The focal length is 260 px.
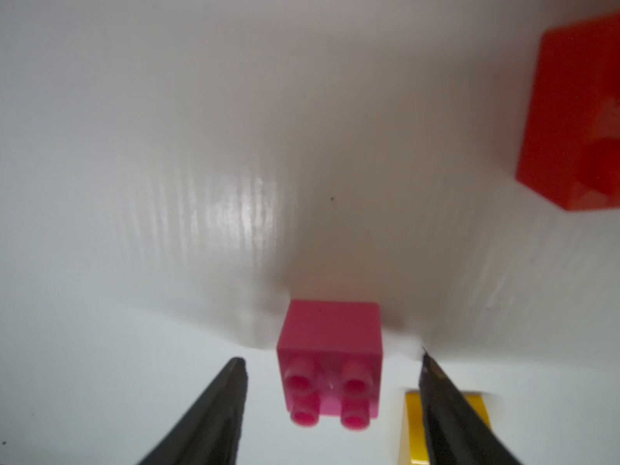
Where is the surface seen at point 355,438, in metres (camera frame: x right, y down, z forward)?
(0.023, 0.094, 0.128)

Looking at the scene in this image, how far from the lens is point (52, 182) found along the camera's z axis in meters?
0.081

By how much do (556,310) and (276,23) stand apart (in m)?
0.117

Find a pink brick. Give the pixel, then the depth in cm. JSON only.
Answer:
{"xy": [331, 334], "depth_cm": 8.4}

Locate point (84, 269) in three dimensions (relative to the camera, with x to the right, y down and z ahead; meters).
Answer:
(-0.077, 0.012, 0.096)

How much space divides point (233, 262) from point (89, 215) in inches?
1.74

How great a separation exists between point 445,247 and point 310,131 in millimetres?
52

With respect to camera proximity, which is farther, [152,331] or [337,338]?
[152,331]

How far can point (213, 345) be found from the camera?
111 millimetres

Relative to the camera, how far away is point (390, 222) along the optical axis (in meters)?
0.077

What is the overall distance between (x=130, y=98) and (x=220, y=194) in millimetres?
30

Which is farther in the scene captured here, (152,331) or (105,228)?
(152,331)

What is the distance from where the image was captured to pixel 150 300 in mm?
102

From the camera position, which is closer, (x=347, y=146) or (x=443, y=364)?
(x=347, y=146)

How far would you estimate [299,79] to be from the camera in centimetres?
6.2

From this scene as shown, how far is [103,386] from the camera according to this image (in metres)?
0.127

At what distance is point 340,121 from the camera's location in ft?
0.216

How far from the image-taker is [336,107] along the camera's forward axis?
6.5cm
